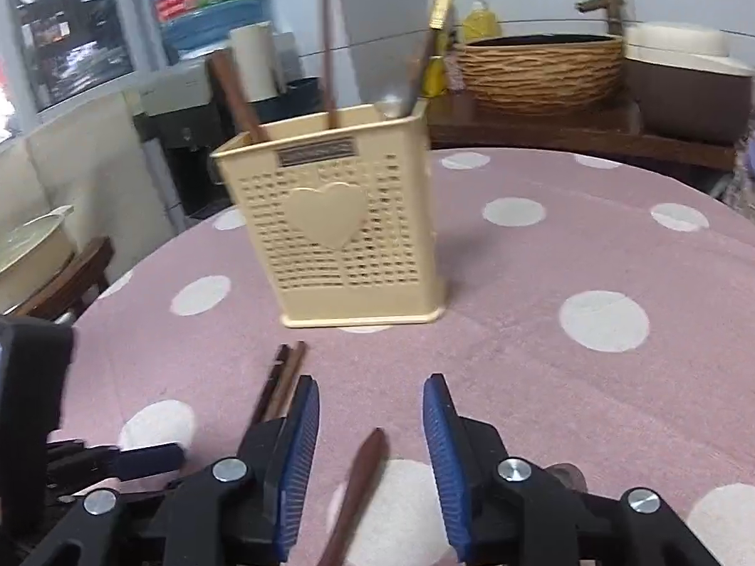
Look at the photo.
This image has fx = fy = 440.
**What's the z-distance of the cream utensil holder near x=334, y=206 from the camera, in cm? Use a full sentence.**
Looking through the camera, the cream utensil holder near x=334, y=206 is about 28.7 cm away.

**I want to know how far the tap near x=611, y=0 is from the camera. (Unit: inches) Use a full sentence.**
The tap near x=611, y=0 is at a depth of 29.6 in.

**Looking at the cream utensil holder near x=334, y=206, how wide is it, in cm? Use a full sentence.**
For the cream utensil holder near x=334, y=206, the width is 13.2 cm.

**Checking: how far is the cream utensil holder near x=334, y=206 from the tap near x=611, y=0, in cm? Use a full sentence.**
In the real scene, the cream utensil holder near x=334, y=206 and the tap near x=611, y=0 are separated by 95.4 cm, point to point.

